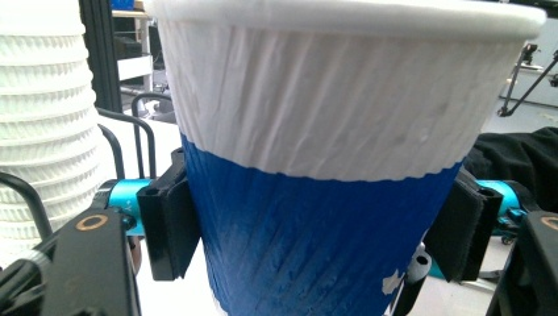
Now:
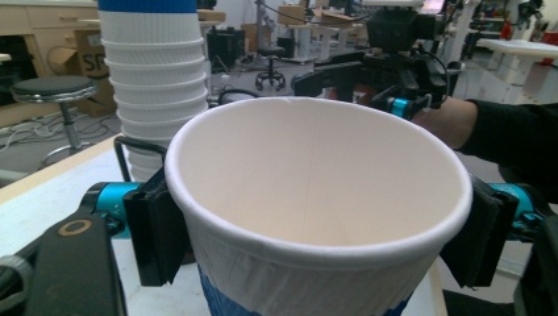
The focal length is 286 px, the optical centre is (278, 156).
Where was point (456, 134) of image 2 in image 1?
hidden
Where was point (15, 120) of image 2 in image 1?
out of view
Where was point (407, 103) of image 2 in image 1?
hidden
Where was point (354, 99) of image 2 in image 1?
hidden
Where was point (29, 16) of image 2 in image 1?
out of view
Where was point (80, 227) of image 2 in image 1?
on the gripper
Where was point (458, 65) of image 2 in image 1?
hidden
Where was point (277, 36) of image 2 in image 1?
hidden
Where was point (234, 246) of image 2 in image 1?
on the gripper
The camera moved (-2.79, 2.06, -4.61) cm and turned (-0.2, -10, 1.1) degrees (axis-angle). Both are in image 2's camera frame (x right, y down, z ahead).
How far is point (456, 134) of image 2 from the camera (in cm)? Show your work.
In image 1: hidden, so can't triangulate
Estimated depth: about 31.5 cm
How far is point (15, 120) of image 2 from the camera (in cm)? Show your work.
In image 1: out of view, so can't triangulate
Estimated depth: about 211.5 cm
